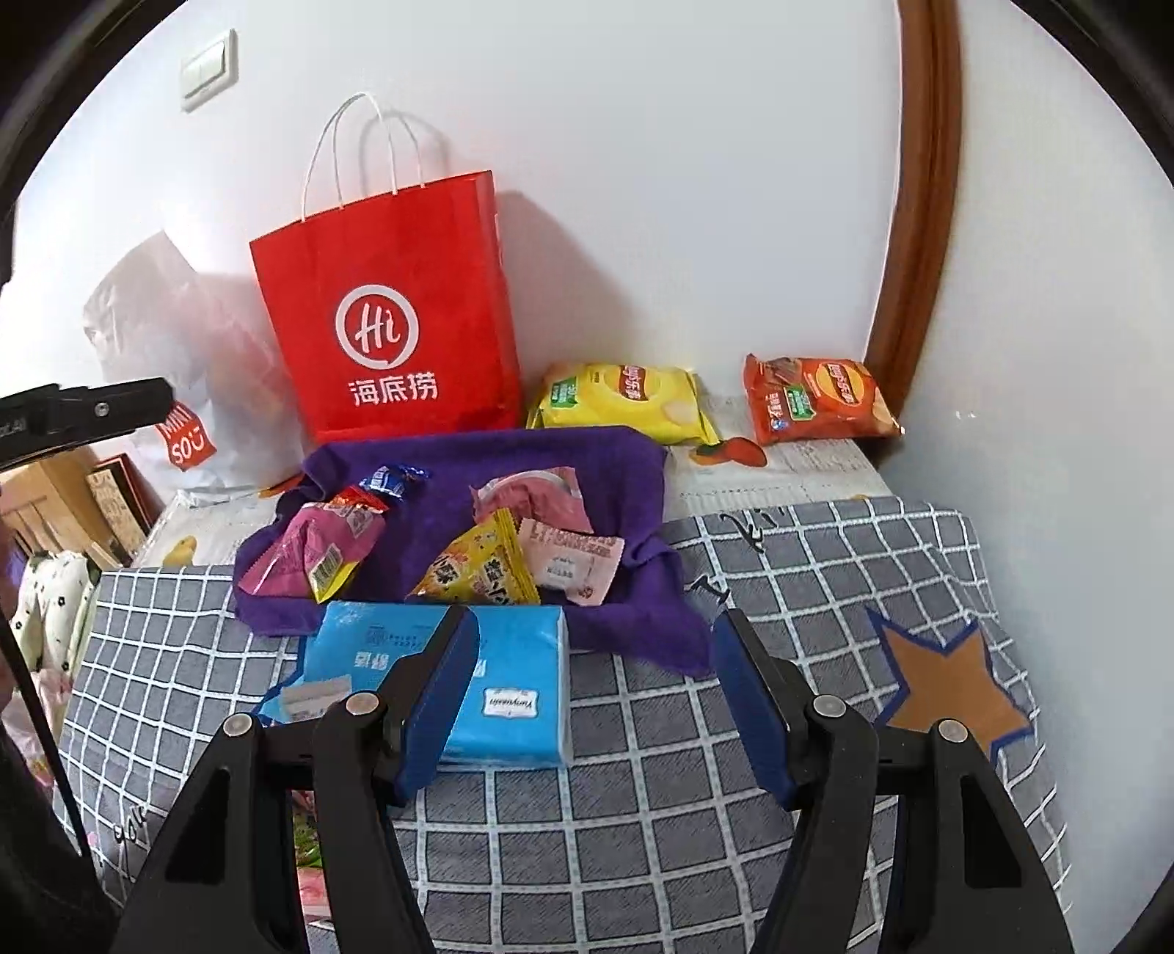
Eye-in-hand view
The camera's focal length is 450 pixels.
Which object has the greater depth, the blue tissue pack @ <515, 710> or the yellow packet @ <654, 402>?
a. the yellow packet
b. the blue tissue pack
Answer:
a.
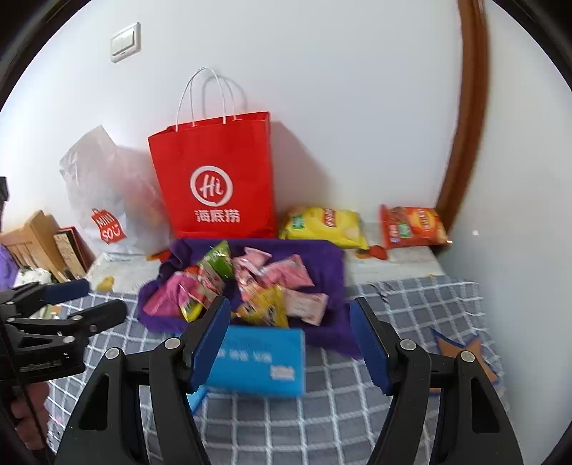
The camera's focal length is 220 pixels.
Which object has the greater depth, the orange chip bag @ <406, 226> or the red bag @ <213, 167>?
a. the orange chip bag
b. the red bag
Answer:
a.
